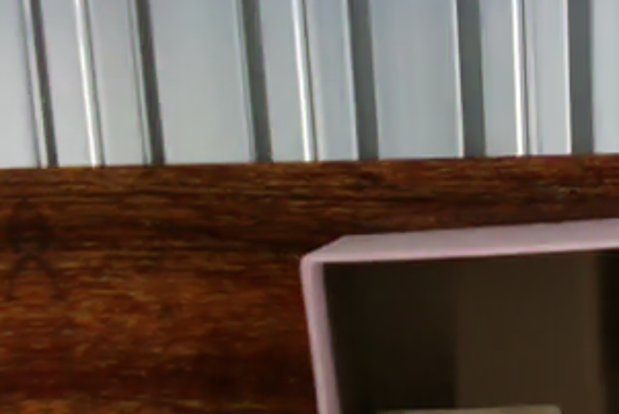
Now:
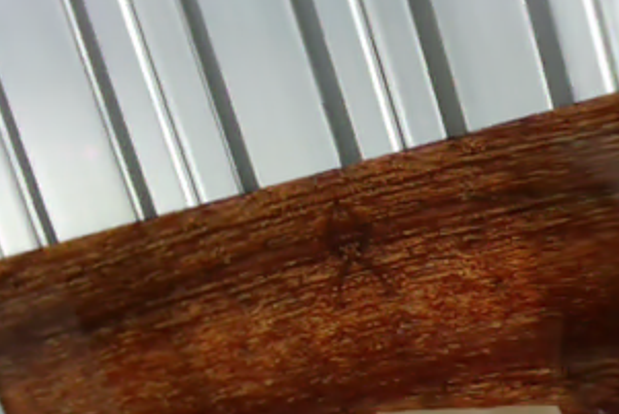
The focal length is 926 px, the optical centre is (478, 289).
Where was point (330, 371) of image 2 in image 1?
out of view
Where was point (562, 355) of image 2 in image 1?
[214, 392]
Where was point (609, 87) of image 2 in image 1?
[307, 155]
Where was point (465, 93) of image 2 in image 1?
[169, 127]
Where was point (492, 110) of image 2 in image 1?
[191, 149]
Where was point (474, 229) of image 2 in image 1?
[152, 256]
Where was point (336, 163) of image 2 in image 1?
[31, 163]
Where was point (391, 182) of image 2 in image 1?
[81, 193]
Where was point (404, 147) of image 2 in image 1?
[101, 163]
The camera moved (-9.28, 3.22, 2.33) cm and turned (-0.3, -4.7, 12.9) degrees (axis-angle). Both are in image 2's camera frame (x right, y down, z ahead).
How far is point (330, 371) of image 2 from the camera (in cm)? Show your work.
In image 1: out of view, so can't triangulate
Estimated depth ~ 35.2 cm
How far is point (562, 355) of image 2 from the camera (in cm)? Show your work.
In image 1: (214, 392)
Lens distortion: small
Without the rotation = (214, 392) rotated by (0.3, 4.7, -12.9) degrees = (322, 432)
Shift in x = 322 - 562 = -240 px
Pixels from centre = 322 - 478 = -156 px
Depth = (focal length * move right - pixels from centre * move ahead) / shift = (926 * (-9.28) - (-156) * 2.33) / (-240) = (-8593.28 - (-363.48)) / (-240) = -8229.8 / (-240) = 34.3 cm
